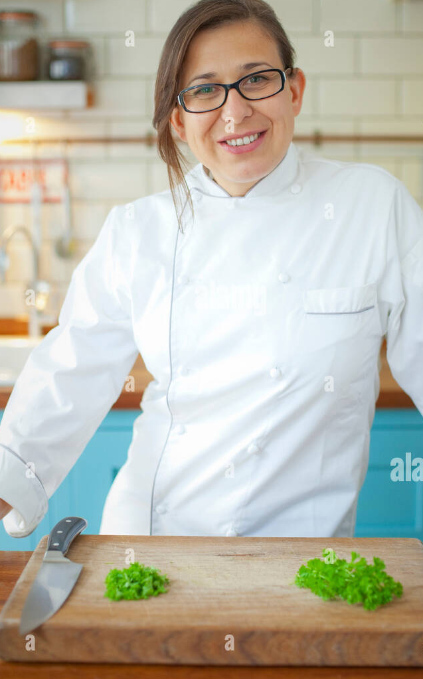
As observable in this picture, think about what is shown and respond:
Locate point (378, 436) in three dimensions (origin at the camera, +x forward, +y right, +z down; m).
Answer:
(2.04, 0.41, 0.24)

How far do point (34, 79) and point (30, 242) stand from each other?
20.6 inches

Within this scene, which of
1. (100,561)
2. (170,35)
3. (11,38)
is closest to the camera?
(100,561)

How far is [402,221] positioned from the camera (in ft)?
4.26

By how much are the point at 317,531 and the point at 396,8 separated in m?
1.93

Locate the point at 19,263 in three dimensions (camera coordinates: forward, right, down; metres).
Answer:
(2.78, -0.64, -0.25)

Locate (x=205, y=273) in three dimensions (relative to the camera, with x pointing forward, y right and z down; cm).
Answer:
(135, -1, -11)

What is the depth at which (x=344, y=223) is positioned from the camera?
1.32 meters

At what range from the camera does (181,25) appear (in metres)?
1.23

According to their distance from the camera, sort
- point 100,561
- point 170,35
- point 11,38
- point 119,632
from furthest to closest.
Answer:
point 11,38 > point 170,35 > point 100,561 > point 119,632

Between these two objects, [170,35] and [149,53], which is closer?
[170,35]

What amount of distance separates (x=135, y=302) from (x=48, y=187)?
1499 mm

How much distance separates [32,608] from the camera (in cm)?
90

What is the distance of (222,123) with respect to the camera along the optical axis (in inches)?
48.7

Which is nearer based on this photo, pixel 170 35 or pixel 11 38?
pixel 170 35

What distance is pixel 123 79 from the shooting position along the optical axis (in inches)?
106

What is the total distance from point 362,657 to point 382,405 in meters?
1.20

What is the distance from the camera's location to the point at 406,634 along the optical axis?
851 mm

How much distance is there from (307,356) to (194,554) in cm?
37

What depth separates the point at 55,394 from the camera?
51.6 inches

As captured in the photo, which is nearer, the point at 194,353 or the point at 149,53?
the point at 194,353

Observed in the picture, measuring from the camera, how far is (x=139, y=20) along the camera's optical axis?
2640mm

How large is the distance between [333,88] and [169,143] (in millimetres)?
1471
